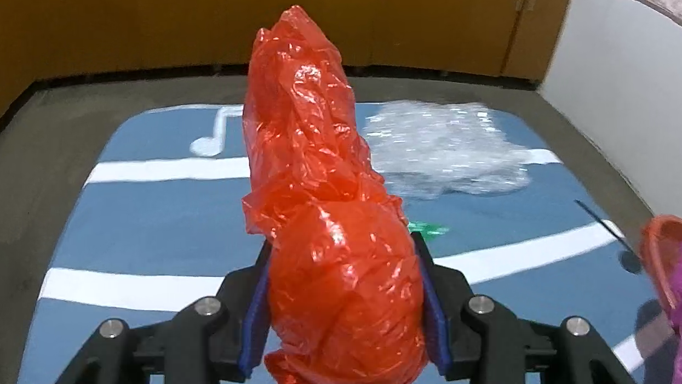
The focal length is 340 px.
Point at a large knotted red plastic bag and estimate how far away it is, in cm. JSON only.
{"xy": [345, 288], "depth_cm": 8.0}
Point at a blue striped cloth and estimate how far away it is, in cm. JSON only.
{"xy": [154, 233], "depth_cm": 24.2}
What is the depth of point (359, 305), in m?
0.079
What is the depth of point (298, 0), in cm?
137.2
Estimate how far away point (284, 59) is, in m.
0.134
